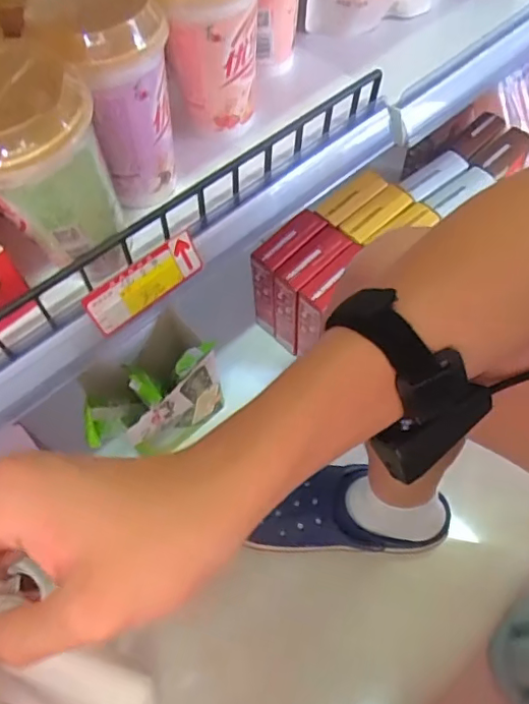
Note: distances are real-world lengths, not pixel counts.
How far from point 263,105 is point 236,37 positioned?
0.342 ft

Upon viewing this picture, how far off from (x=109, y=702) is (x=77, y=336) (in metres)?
0.217

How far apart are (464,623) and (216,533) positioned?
0.750m

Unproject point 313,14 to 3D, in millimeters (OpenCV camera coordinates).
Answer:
(48, -326, 534)

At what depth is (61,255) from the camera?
0.368m

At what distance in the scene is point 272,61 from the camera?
49.3cm

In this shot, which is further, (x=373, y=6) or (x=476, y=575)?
(x=476, y=575)

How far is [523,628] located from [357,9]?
2.390 ft

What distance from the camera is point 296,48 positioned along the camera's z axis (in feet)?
1.721

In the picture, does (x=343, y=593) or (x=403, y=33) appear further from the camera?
(x=343, y=593)

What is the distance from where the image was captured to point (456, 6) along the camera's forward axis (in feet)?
1.870

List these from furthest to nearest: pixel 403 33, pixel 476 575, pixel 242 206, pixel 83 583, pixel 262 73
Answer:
pixel 476 575, pixel 403 33, pixel 262 73, pixel 242 206, pixel 83 583

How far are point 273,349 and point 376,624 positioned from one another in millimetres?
438

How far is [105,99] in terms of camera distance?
0.345 m

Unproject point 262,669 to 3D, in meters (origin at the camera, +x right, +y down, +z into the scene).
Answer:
(-0.001, 0.452, 0.836)

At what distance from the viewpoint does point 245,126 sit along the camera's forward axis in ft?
1.495

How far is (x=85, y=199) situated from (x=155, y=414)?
30.9 cm

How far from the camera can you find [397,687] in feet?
2.743

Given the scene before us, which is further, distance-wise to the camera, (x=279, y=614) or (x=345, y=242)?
(x=279, y=614)

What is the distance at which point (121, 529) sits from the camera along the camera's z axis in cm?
21.9

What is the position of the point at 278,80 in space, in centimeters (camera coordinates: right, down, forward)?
(1.3, -24.5, 50.2)

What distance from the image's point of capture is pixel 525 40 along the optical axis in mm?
556

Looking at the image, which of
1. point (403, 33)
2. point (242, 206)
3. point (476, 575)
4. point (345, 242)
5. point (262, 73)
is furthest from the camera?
point (476, 575)
